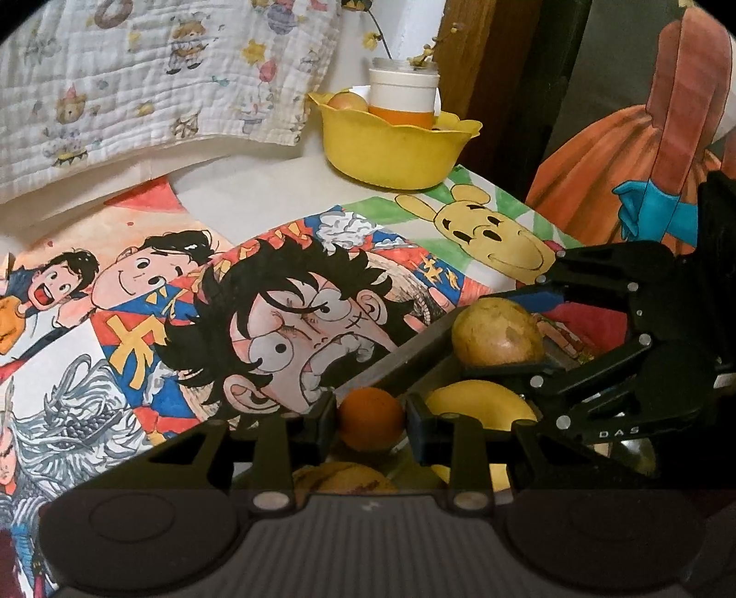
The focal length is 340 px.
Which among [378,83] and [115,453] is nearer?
[115,453]

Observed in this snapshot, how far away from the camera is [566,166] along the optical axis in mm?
550

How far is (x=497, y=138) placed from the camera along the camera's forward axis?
0.551 m

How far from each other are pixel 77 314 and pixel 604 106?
806 mm

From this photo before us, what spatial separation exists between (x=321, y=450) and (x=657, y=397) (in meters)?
0.136

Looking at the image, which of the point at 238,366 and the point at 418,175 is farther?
the point at 418,175

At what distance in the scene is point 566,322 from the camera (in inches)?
10.73

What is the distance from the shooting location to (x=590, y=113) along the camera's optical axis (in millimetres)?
457

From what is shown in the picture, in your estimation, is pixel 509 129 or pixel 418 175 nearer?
pixel 418 175

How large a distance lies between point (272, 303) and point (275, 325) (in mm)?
20

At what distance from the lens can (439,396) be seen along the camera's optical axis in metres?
0.160

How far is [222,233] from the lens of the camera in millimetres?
287

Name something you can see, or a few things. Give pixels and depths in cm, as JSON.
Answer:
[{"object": "brown-speckled yellow fruit", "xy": [497, 329], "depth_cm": 17.3}, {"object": "metal tray", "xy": [405, 363], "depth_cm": 20.3}, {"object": "small orange fruit", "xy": [370, 428], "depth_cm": 12.8}]

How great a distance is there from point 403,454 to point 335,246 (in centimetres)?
19.2

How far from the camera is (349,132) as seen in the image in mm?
336

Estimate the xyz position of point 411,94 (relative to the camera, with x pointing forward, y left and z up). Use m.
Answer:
(0.323, -0.046, 0.253)

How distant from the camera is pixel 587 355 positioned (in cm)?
24.2

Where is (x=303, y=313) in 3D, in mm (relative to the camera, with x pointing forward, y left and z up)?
(233, 47, 4)
